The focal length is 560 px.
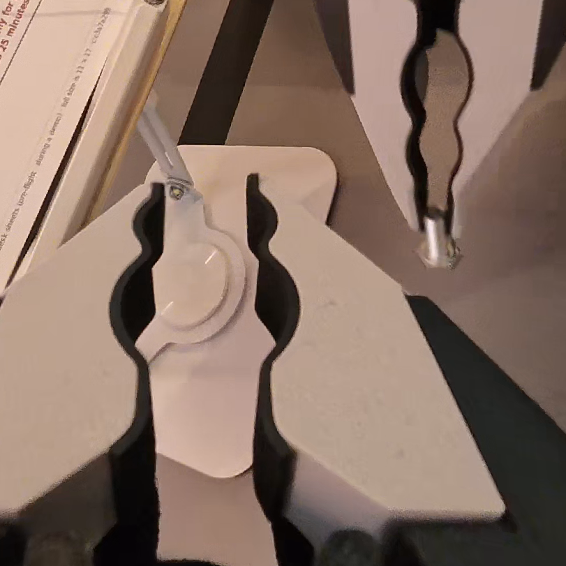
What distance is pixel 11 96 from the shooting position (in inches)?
9.15

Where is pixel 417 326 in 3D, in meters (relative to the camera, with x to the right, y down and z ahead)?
(0.020, 0.006, 0.092)

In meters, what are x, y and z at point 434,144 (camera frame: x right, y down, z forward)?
(0.091, -0.087, 0.359)

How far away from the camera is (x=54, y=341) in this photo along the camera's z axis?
82 mm

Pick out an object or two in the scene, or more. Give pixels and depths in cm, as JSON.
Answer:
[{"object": "bolt", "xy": [437, 239], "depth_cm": 25.3}]

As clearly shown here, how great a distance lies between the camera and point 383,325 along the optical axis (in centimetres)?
9.2

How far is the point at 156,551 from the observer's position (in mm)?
351

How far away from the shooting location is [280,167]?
400mm

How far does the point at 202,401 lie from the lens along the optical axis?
0.367 m

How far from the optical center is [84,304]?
0.089m

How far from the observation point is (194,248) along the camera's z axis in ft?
1.311
